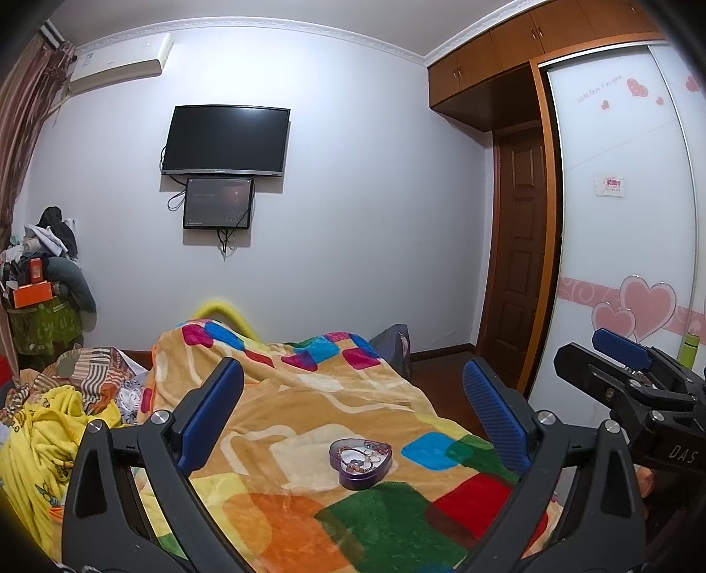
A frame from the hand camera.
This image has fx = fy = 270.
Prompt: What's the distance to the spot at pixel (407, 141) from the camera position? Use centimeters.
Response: 175.7 centimetres

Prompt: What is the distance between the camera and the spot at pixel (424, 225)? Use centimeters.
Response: 192.1 centimetres

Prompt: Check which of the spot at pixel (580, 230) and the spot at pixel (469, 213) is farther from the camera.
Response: the spot at pixel (469, 213)

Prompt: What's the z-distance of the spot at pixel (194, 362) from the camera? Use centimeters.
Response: 64.5 centimetres

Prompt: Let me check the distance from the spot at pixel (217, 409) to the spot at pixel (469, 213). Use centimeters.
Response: 232.3 centimetres

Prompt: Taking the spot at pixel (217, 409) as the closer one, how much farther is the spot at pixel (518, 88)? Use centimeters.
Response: 104.7 centimetres

